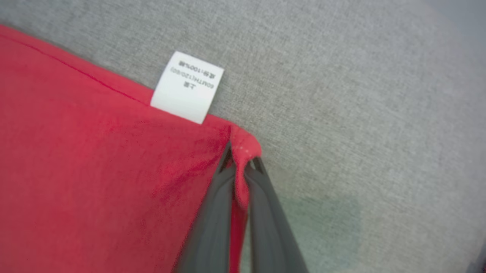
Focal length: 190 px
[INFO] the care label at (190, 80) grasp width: 2.6 cm
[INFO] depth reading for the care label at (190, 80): 9.0 cm
